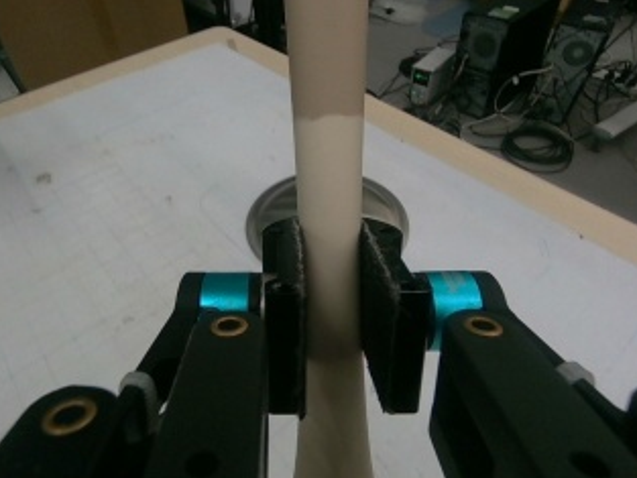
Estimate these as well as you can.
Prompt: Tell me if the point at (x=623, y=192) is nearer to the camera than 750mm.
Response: no

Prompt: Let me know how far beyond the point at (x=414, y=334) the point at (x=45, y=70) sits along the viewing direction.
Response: The point at (x=45, y=70) sits 1622mm further back.

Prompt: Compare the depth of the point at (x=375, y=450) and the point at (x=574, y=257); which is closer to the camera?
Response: The point at (x=375, y=450), I think.

